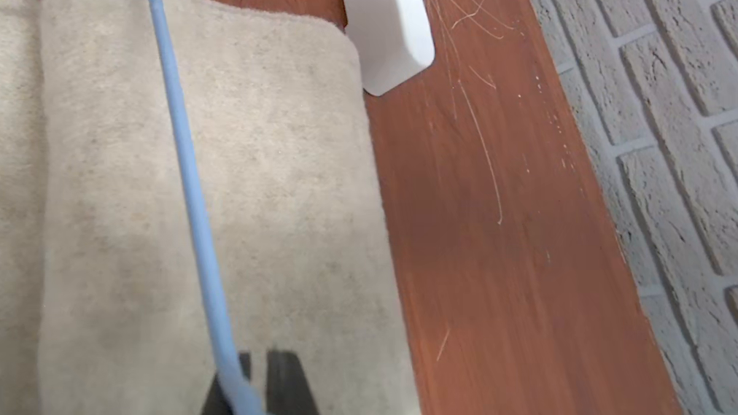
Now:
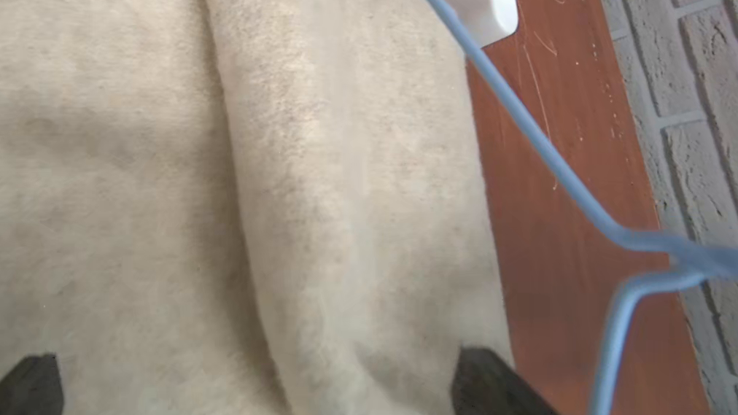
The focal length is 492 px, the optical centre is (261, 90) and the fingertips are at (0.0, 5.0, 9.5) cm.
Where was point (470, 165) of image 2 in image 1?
[355, 195]
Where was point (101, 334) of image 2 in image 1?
out of view
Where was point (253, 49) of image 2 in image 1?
[65, 71]
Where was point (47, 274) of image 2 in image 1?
out of view
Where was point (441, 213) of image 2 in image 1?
[314, 248]
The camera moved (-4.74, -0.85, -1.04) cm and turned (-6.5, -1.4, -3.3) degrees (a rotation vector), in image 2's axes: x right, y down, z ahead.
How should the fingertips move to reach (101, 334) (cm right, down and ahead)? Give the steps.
Match in image 1: out of view, so can't triangulate
Depth ≈ 14.2 cm
Right of the camera ≈ -4.6 cm
Down from the camera ≈ 6.6 cm
From the fingertips = (right, down, depth) − fingertips = (-4.6, 6.6, 14.2) − (0.0, 5.0, 9.5) = (-4.6, 1.6, 4.7) cm
Between the fingers? no
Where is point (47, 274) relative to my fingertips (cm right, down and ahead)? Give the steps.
Match in image 1: out of view, so can't triangulate
Depth ≈ 13.7 cm
Right of the camera ≈ -5.9 cm
Down from the camera ≈ 4.8 cm
From the fingertips = (right, down, depth) − fingertips = (-5.9, 4.8, 13.7) − (0.0, 5.0, 9.5) = (-5.9, -0.2, 4.2) cm
Between the fingers? no
